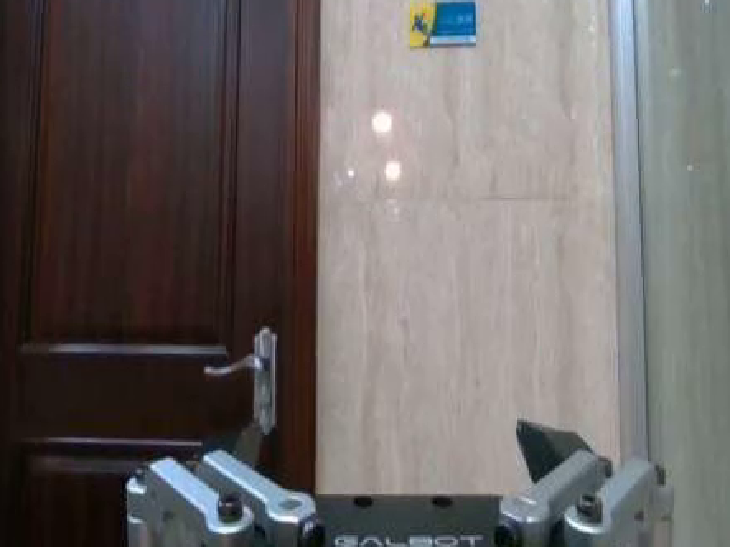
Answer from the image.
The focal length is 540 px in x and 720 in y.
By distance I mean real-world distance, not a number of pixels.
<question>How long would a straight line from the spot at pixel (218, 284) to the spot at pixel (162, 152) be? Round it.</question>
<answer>0.24 meters</answer>
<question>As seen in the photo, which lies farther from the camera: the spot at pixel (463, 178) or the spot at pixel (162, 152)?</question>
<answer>That would be the spot at pixel (162, 152).</answer>
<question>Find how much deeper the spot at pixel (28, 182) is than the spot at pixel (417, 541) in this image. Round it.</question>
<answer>Close to 0.95 meters.</answer>
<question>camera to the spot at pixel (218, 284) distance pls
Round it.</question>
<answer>Approximately 1.03 meters.</answer>
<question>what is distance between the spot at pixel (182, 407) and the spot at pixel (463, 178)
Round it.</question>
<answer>Around 0.62 meters.</answer>
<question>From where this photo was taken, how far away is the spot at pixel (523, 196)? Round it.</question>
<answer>Its depth is about 0.90 meters.</answer>
